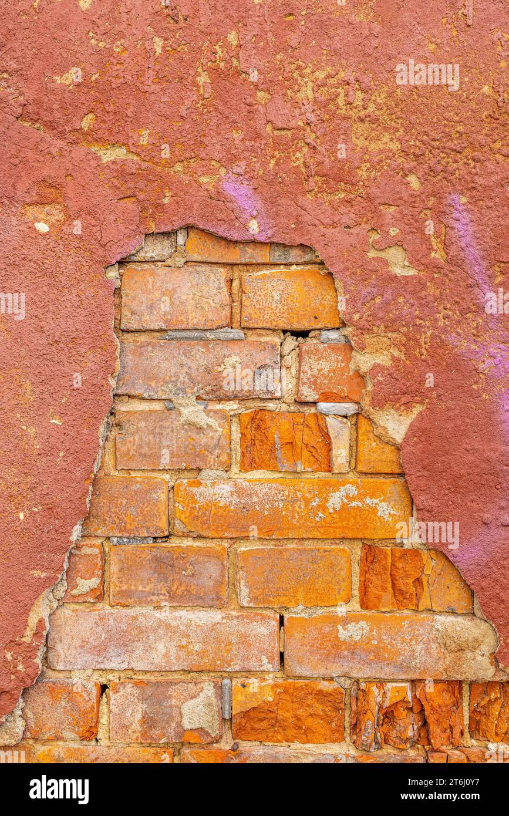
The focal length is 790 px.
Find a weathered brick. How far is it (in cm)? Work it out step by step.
Pixel: (288, 757)
Edges: (180, 755), (423, 758)
Apparent span = √((423 − 180)² + (758 − 755)²) = 243 px
Physical span ≈ 26.0 cm
Distance from the camera = focal length × physical span ÷ apparent span = 790 × 26.0 ÷ 243 = 84.5 cm
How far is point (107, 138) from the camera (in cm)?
83.3
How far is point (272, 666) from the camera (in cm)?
85.3
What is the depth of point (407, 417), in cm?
83.6
